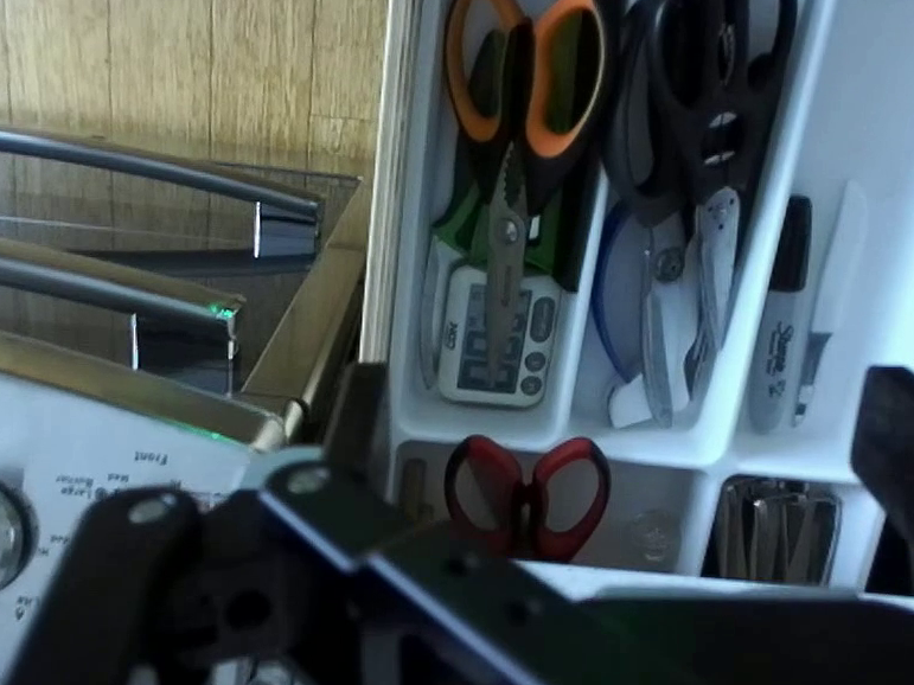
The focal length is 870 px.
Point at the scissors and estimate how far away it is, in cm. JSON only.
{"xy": [521, 535], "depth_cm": 50.7}
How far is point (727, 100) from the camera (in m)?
0.41
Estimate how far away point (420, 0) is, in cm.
37.7
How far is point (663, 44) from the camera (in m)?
0.39
